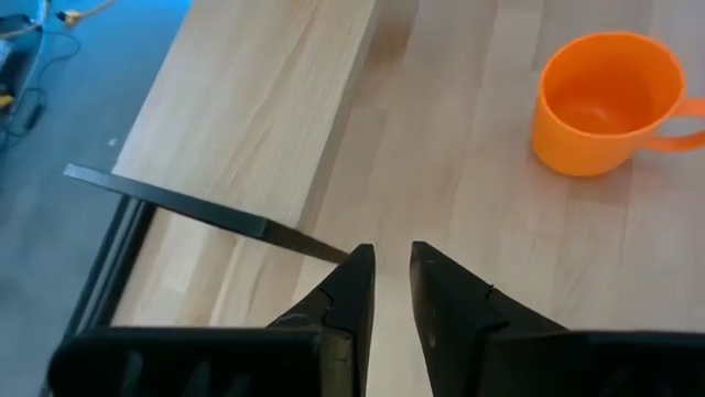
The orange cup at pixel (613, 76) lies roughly 11.2 inches from the fingertips.
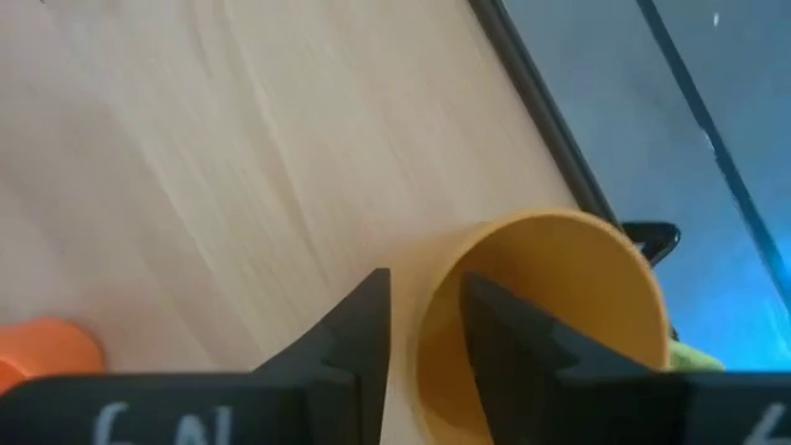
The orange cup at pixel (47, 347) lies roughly 11.3 inches from the fingertips.
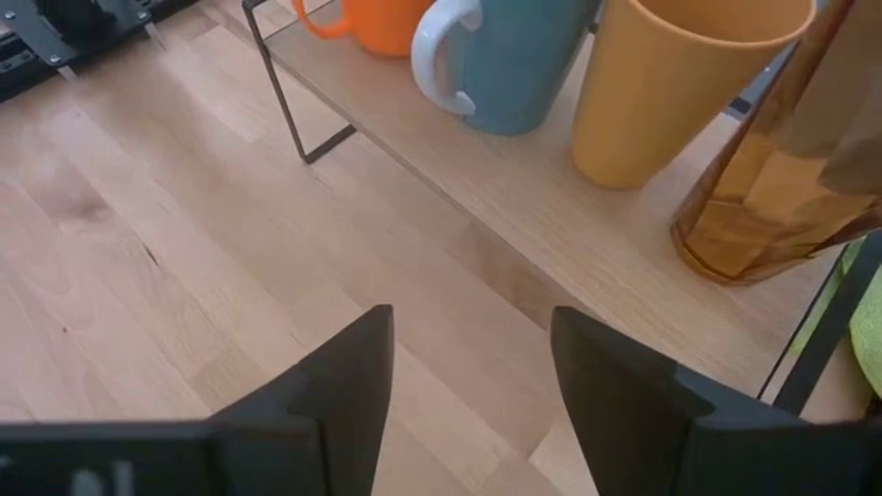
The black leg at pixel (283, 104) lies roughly 14.0 inches from the fingertips.
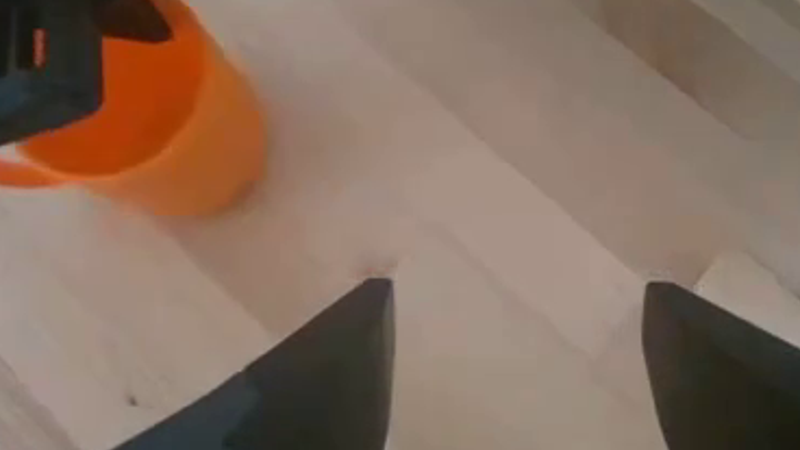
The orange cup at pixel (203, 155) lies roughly 8.6 inches from the fingertips.
